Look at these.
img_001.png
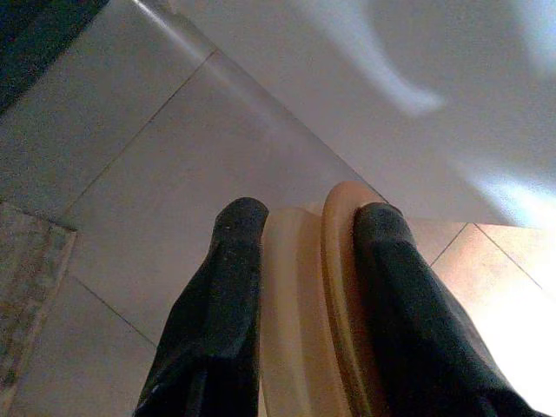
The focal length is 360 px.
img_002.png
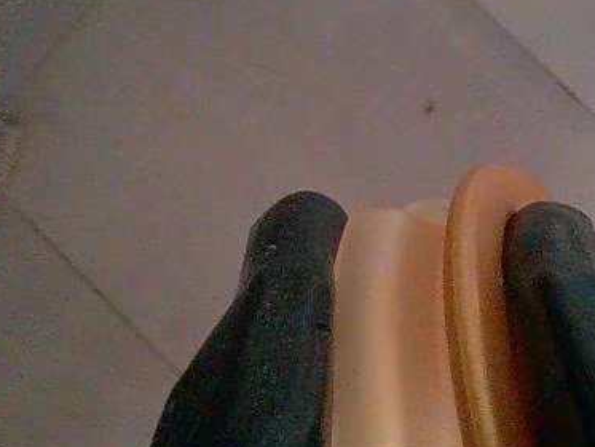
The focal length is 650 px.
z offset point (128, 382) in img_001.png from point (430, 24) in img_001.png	46.2 cm
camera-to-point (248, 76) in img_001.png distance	68.1 cm
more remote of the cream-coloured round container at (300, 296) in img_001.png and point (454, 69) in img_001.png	point (454, 69) in img_001.png
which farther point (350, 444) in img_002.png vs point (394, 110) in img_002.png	point (394, 110) in img_002.png
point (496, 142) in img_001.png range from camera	27.0 cm
